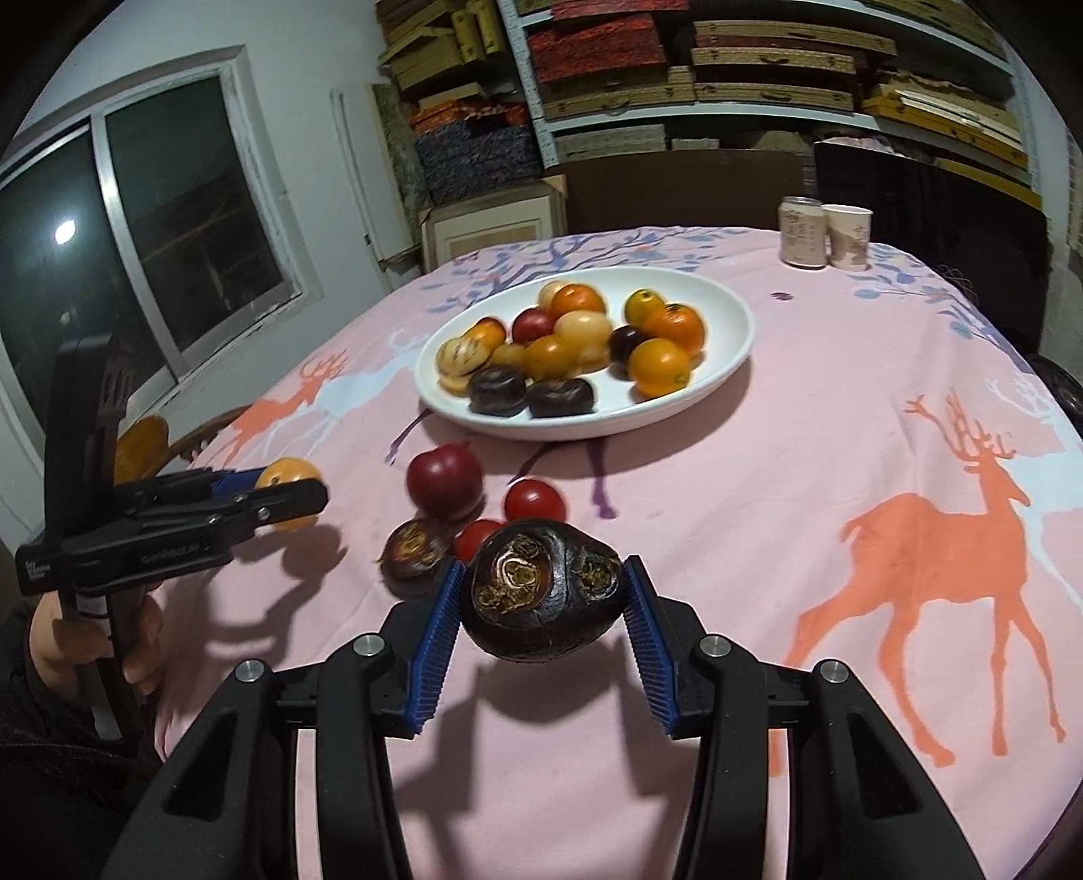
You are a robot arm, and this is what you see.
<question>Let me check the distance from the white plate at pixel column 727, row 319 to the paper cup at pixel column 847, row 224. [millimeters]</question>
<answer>313</answer>
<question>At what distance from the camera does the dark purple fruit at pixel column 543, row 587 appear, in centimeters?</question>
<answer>10.3</answer>
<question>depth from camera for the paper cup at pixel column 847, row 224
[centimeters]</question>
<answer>35.4</answer>
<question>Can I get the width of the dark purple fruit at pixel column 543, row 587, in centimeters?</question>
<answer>4.1</answer>
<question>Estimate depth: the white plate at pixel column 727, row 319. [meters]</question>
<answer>0.282</answer>
